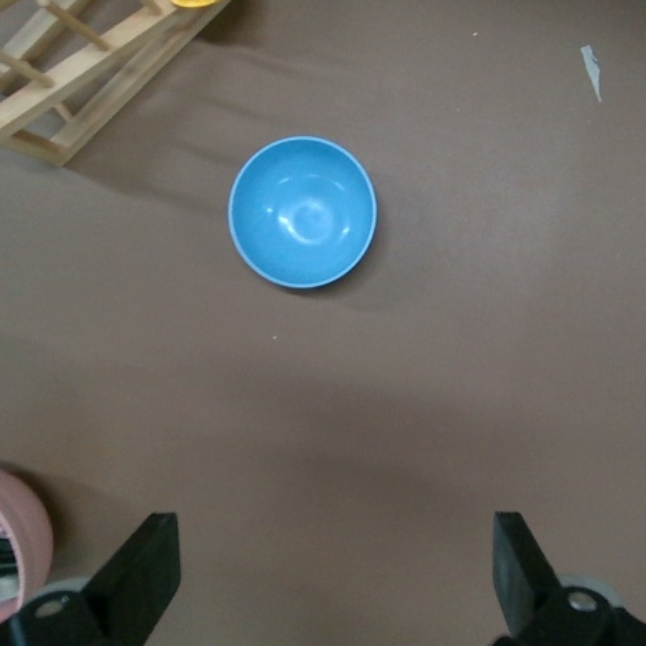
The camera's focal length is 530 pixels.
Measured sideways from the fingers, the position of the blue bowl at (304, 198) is 2.2 inches to the left.
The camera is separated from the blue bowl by 20.2 inches.
